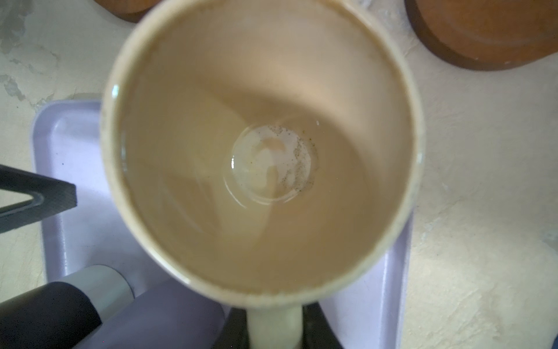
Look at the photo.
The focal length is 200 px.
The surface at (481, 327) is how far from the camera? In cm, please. Maybe 14.3cm.
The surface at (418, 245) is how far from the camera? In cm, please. Maybe 14.3cm.
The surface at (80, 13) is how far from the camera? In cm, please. Maybe 16.9cm.
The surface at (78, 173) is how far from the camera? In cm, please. Maybe 18.2cm.
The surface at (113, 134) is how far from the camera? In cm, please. Maybe 5.6cm.
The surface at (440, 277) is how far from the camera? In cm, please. Maybe 14.3cm.
